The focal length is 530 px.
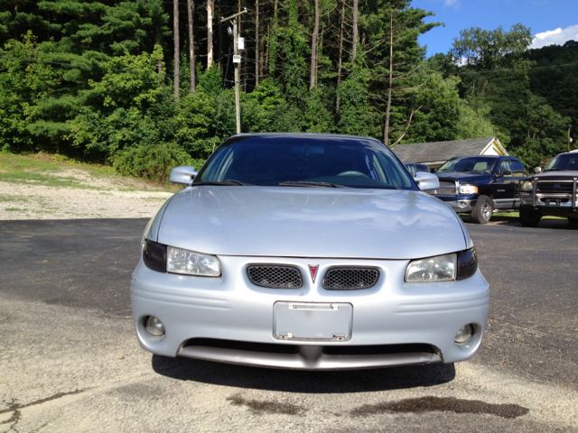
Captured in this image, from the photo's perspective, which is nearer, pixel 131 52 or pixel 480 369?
pixel 480 369

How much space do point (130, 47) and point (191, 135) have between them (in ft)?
28.5

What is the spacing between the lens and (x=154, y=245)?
2.71m

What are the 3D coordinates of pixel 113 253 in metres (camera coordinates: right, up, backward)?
(-2.31, -0.49, -6.93)

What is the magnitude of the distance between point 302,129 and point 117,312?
1712 inches

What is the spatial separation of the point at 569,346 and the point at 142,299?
9.17 ft

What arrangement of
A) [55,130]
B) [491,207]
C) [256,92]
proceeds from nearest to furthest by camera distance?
[491,207]
[55,130]
[256,92]

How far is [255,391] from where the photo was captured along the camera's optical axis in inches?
107

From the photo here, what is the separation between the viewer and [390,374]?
300 cm

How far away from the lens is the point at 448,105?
56.5 m

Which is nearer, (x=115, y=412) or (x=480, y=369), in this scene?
(x=115, y=412)

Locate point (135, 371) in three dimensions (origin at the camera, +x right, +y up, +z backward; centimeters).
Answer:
(-87, -87, -296)

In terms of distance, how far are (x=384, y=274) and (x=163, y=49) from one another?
4529 centimetres

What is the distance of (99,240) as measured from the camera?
26.8 ft

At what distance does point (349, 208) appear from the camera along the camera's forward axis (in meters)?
3.02

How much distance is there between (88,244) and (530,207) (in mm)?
10263

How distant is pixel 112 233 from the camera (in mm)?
9211

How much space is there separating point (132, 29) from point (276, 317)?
131ft

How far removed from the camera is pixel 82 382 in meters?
2.78

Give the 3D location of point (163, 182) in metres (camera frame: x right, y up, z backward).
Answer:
(-7.08, 1.92, -29.80)

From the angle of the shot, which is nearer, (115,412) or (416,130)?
(115,412)

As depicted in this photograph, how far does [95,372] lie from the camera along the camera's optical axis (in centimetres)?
293

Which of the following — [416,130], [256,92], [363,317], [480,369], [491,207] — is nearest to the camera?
[363,317]
